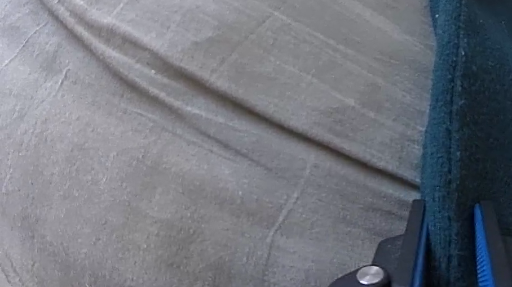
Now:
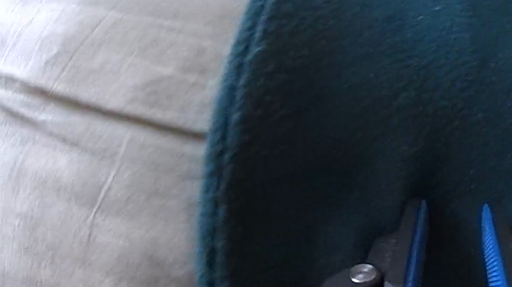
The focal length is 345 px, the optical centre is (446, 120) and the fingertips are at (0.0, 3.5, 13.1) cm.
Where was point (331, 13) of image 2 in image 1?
[497, 78]
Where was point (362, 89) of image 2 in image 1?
out of view
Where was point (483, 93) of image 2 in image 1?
out of view
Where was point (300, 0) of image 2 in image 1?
[478, 62]
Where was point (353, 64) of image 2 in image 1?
[511, 124]
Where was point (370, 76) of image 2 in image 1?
out of view
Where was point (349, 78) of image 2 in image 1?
[508, 135]
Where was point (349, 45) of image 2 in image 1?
[508, 107]
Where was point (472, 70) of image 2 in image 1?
out of view
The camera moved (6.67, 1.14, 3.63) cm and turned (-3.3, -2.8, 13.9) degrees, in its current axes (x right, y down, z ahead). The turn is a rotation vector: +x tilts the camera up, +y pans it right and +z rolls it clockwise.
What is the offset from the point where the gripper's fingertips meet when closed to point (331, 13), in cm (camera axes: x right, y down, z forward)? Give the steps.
In image 1: (497, 78)
Lens distortion: large, but it has little effect on this depth
With the camera's turn undone = (497, 78) rotated by (3.3, 2.8, -13.9) degrees = (501, 44)
Parallax in x = 501 - 331 = 170 px
Pixels from centre = 501 - 446 = 55 px
Depth = (focal length * move right - pixels from centre * move ahead) / parallax = (345 * 6.67 - 55 * 3.63) / 170 = (2301.15 - 199.65) / 170 = 2101.5 / 170 = 12.4 cm
Right of the camera: about -4.4 cm
Down from the camera: about -4.1 cm
From the fingertips = (right, down, depth) - fingertips = (-4.4, -4.1, 12.4) - (0.0, 3.5, 13.1) = (-4.4, -7.6, -0.7) cm
Would the fingertips close on that exact spot? no
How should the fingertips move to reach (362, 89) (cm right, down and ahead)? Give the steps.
In image 1: out of view, so can't triangulate
Depth: about 11.5 cm
Right of the camera = (x - centre x) * depth / focal length = (362 - 446) * 11.5 / 345 = -2.8 cm
Down from the camera = (y - centre y) * depth / focal length = (89 - 120) * 11.5 / 345 = -1.0 cm
From the fingertips = (right, down, depth) - fingertips = (-2.8, -1.0, 11.5) - (0.0, 3.5, 13.1) = (-2.8, -4.5, -1.6) cm
Would the fingertips close on that exact spot? no
